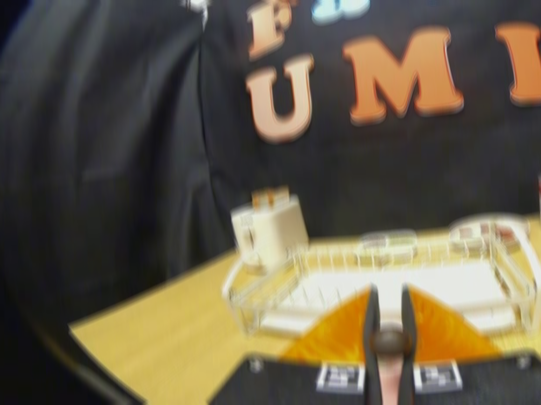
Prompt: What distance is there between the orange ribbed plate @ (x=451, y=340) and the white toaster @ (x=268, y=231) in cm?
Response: Going straight from the orange ribbed plate @ (x=451, y=340) to the white toaster @ (x=268, y=231) covers 55.7 cm.

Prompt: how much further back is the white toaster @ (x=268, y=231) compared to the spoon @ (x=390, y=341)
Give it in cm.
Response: The difference in camera distance, the white toaster @ (x=268, y=231) minus the spoon @ (x=390, y=341), is 54.8 cm.

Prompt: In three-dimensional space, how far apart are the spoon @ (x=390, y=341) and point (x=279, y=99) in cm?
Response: Taking depth into account, the spoon @ (x=390, y=341) and point (x=279, y=99) are 94.3 cm apart.

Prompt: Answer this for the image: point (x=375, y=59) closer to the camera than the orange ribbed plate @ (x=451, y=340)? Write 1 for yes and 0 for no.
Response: 0

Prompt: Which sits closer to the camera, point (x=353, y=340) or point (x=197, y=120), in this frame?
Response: Between point (x=353, y=340) and point (x=197, y=120), the one that comes first in depth is point (x=353, y=340).

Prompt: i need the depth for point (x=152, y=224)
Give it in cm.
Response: Point (x=152, y=224) is at a depth of 94.3 cm.

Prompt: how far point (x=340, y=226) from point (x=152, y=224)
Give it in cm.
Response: The distance from point (x=340, y=226) to point (x=152, y=224) is 65.4 cm.

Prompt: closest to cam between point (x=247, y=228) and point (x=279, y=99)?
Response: Of the two, point (x=247, y=228) and point (x=279, y=99), the one nearest the camera is point (x=247, y=228).

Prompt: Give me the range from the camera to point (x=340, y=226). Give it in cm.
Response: From the viewpoint of this photo, point (x=340, y=226) is 89.3 cm away.

